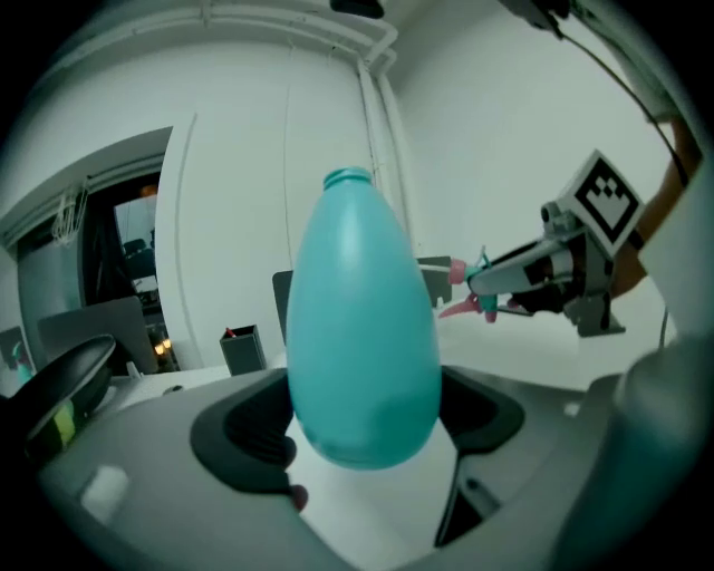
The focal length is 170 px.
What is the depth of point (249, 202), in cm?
58.9
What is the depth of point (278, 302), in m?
0.454
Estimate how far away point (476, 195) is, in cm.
70.9
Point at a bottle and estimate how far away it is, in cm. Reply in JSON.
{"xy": [363, 349], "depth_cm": 5.1}
